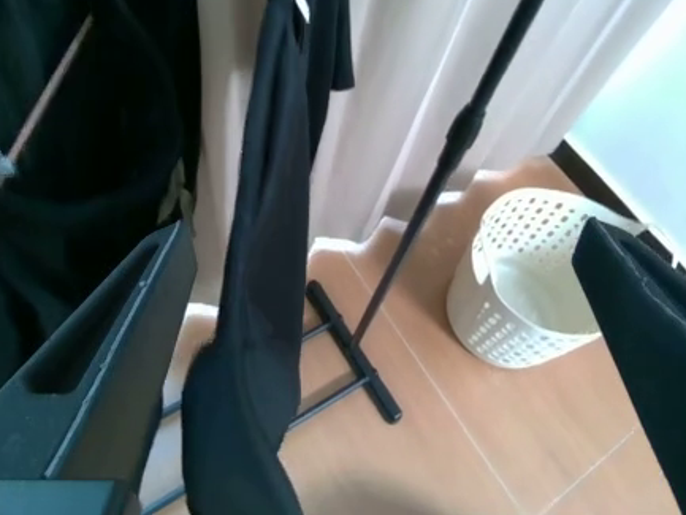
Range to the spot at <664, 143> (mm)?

The camera is 1410 mm from the spot at <664, 143>.

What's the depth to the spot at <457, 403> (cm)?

Somewhere near 125.5 cm.

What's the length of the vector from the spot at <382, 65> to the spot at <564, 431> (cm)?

Around 98.7 cm, point to point.

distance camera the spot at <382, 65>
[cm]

Around 82.9 cm.

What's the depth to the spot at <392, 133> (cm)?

100.0 cm from the camera.

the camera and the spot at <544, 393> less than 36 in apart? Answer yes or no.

No.

